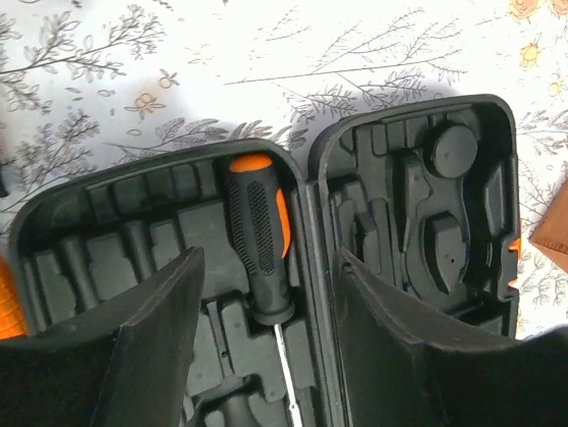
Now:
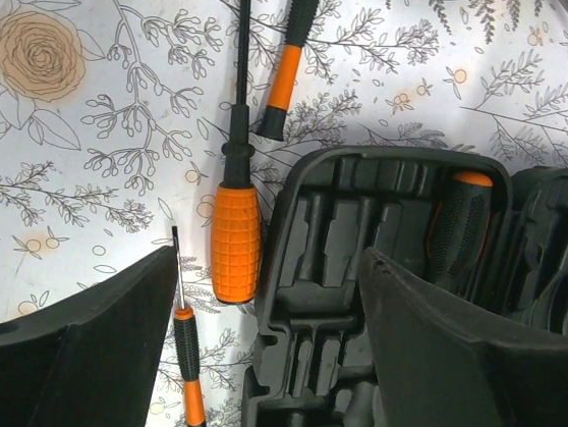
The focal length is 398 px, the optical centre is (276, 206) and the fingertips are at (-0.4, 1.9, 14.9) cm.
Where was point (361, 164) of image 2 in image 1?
[119, 186]
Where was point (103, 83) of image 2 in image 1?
out of view
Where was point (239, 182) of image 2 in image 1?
out of view
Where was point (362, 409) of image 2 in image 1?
[243, 422]
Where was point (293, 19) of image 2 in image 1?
out of view
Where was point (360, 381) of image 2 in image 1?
[227, 399]
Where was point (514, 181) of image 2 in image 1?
[312, 146]
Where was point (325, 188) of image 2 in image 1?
[77, 228]
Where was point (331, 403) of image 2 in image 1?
out of view
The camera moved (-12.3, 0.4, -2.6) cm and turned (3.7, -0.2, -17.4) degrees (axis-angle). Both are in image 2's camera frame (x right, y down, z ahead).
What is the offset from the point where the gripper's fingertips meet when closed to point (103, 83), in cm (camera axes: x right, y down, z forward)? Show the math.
In image 1: out of view, so can't triangulate
Depth by eye ≈ 18.9 cm
Right of the camera = (x - centre x) × depth / focal length = (103 - 276) × 18.9 / 398 = -8.2 cm
Down from the camera = (y - centre y) × depth / focal length = (83 - 206) × 18.9 / 398 = -5.8 cm
Offset = (right, down, depth) - fingertips = (-8.2, -5.8, 18.9) - (-0.4, 1.9, 14.9) = (-7.8, -7.7, 4.0) cm
If I closed now, would that point be between the fingertips? no
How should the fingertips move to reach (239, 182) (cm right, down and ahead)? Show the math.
In image 1: out of view, so can't triangulate
Depth by eye ≈ 20.2 cm
Right of the camera = (x - centre x) × depth / focal length = (239 - 276) × 20.2 / 398 = -1.9 cm
Down from the camera = (y - centre y) × depth / focal length = (182 - 206) × 20.2 / 398 = -1.2 cm
Offset = (right, down, depth) - fingertips = (-1.9, -1.2, 20.2) - (-0.4, 1.9, 14.9) = (-1.5, -3.1, 5.3) cm
If I closed now, would that point be between the fingertips? no
